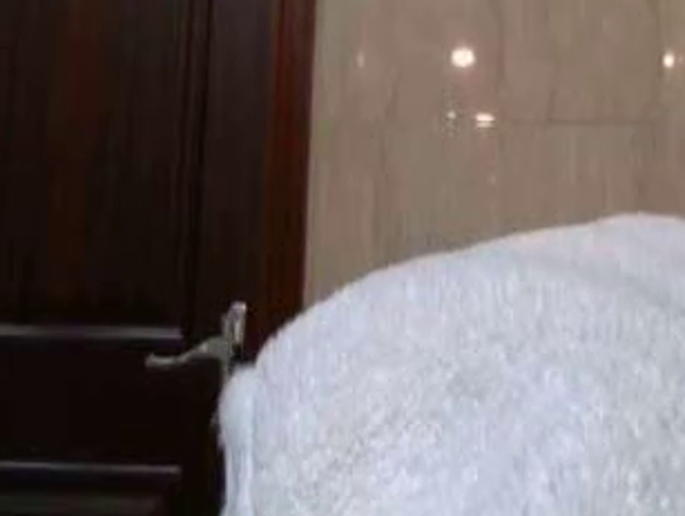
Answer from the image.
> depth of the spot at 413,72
34.9 inches
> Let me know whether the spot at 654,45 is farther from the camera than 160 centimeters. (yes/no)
No
